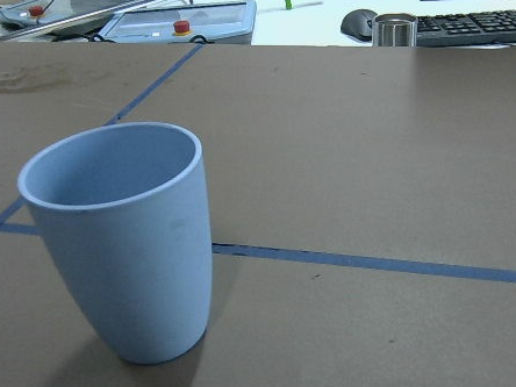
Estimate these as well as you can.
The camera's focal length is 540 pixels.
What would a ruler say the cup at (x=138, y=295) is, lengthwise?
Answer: Looks like 12.1 centimetres.
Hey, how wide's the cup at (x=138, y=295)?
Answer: Around 7.1 centimetres, I'd say.
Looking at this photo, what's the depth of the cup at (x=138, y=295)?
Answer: The cup at (x=138, y=295) sits about 24.6 centimetres away.
